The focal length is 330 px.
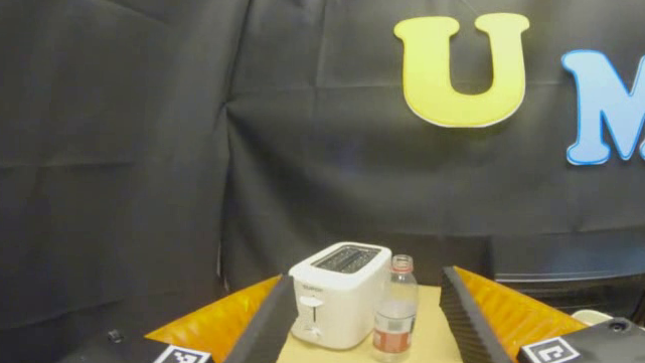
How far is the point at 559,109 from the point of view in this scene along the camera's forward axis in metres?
0.605

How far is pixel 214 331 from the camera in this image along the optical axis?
0.101m

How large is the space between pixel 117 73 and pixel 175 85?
0.593ft

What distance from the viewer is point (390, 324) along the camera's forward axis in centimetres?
46.7

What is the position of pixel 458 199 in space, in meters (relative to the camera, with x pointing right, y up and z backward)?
(0.330, -0.059, -0.742)

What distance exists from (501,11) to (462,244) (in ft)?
2.331

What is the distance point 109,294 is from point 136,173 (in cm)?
36.3

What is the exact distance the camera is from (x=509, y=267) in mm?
433

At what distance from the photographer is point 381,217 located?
2.718 ft

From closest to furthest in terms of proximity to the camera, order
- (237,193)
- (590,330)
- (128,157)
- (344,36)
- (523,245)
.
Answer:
1. (590,330)
2. (523,245)
3. (128,157)
4. (344,36)
5. (237,193)

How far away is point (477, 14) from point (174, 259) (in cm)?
111.9

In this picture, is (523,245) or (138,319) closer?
(523,245)

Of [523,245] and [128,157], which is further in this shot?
[128,157]

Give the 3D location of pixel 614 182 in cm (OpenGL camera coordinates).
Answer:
(69.5, -3.9, -54.4)

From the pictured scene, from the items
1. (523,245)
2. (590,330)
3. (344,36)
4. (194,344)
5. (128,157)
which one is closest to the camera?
(590,330)

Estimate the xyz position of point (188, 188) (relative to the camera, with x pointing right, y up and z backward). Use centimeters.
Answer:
(-36.9, -3.2, -83.9)

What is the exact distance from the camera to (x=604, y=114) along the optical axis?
1.788ft

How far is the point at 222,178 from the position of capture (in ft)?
3.116

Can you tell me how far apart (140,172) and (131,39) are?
14.49 inches

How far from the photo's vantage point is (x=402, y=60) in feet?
2.530

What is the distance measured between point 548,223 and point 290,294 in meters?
0.745

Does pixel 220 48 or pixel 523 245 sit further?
pixel 220 48

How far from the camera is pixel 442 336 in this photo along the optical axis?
1.810ft
